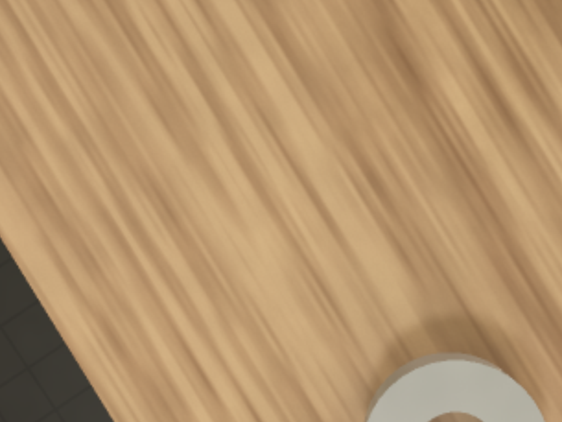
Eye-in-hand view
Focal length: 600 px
Find the distance between pixel column 421, row 262 and the camera. (Unit: centimetres)
Answer:
~23.6 centimeters
Taking depth into account, what's the distance between pixel column 433, row 251 and pixel column 421, row 262 in centimetres?
Answer:
~0.7 centimeters
how far away is pixel column 297, row 266 from the camera in this shot
(Unit: centimetres)
Answer:
~24.4 centimeters
How much distance separates the camera from pixel column 406, row 98 in centimetres?
Answer:
~24.3 centimeters
What is the distance between pixel column 212, row 46 and pixel column 122, row 314, measured point to point in centimetres?
Answer:
~11.5 centimeters
What's the camera's distance to pixel column 433, row 251 in centimetres?
Answer:
~23.6 centimeters
What's the z-distance of pixel column 122, row 314 from the camera in centimetres?
Answer:
~25.3 centimeters
